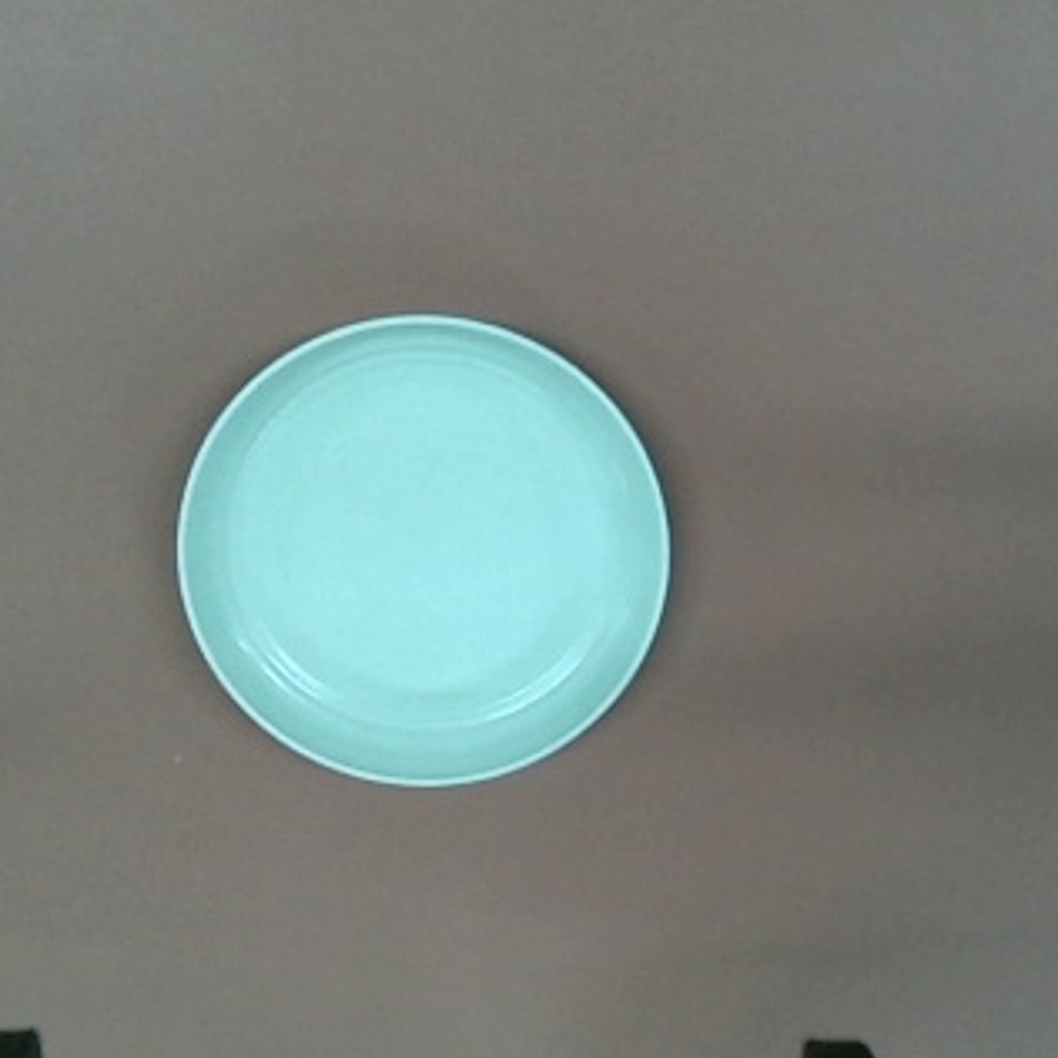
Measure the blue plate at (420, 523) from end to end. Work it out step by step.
Real span ≈ 19.7 cm
Opposite edges: (252, 380), (591, 718)
Span in pixels = √((591 - 252)² + (718 - 380)²) = 479 px
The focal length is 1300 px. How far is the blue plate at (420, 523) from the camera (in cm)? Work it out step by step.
Distance from the camera = focal length · real span / span in pixels = 1300 · 19.7 / 479 = 53.5 cm
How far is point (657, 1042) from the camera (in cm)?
63.6
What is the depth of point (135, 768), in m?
0.581
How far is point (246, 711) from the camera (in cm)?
57.4
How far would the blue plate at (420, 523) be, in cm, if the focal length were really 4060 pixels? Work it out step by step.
Distance from the camera = focal length · real span / span in pixels = 4060 · 19.7 / 479 = 167.0 cm
